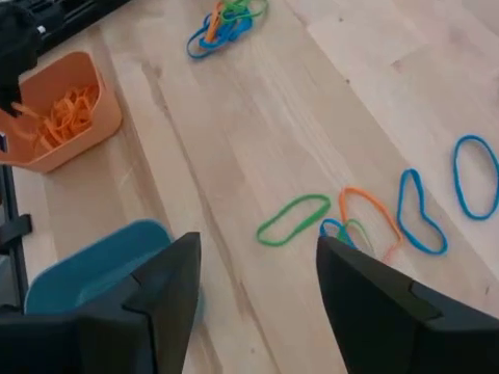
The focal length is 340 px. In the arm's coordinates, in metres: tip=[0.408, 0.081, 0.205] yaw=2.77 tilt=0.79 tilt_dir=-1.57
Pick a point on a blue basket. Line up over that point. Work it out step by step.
Blue basket: pixel (79, 278)
Going straight down, the gripper lands at: (322, 289)
Gap right in the image: about -0.234 m
Gap up in the image: about 0.013 m
Image right, in the arm's axes = (cos(yaw), sin(yaw)) = (cos(2.77), sin(2.77)) = (-0.932, 0.363)
Image up, in the arm's axes = (-sin(yaw), cos(yaw)) = (-0.363, -0.932)
Move = gap right * image right + gap up * image up = -0.234 * (-0.932, 0.363) + 0.013 * (-0.363, -0.932) = (0.213, -0.097) m
Goal = tip + move = (0.408, 0.081) + (0.213, -0.097) = (0.621, -0.016) m
Length of the move = sqrt(0.213^2 + (-0.097)^2) = 0.234 m
Lined up before the move (within 0.02 m)? 0.234 >= 0.02, so no
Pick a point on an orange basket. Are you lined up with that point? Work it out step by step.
Orange basket: pixel (73, 72)
Going straight down, the gripper lands at: (322, 289)
Gap right in the image: about -0.275 m
Gap up in the image: about 0.265 m
Image right, in the arm's axes = (cos(yaw), sin(yaw)) = (cos(2.77), sin(2.77)) = (-0.932, 0.363)
Image up, in the arm's axes = (-sin(yaw), cos(yaw)) = (-0.363, -0.932)
Move = gap right * image right + gap up * image up = -0.275 * (-0.932, 0.363) + 0.265 * (-0.363, -0.932) = (0.160, -0.347) m
Goal = tip + move = (0.408, 0.081) + (0.160, -0.347) = (0.568, -0.266) m
Length of the move = sqrt(0.160^2 + (-0.347)^2) = 0.382 m
Lined up (within 0.02 m)? 0.382 >= 0.02, so no
